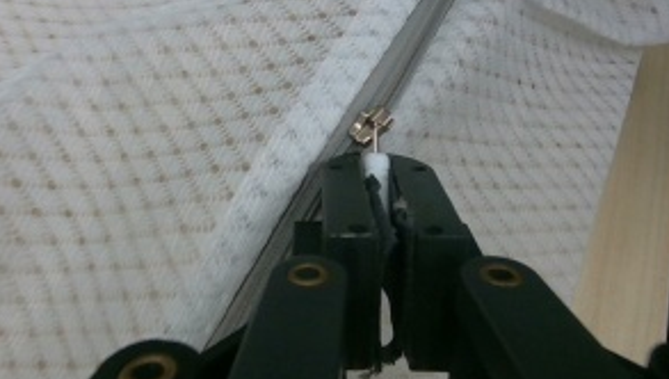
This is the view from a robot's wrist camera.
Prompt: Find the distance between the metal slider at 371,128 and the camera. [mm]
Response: 121 mm

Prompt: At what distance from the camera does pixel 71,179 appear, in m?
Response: 0.134 m

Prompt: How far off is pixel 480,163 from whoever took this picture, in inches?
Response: 6.3 in

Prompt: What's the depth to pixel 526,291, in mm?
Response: 65 mm

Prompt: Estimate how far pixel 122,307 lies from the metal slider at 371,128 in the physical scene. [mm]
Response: 76 mm

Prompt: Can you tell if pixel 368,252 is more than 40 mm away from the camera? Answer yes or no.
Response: yes

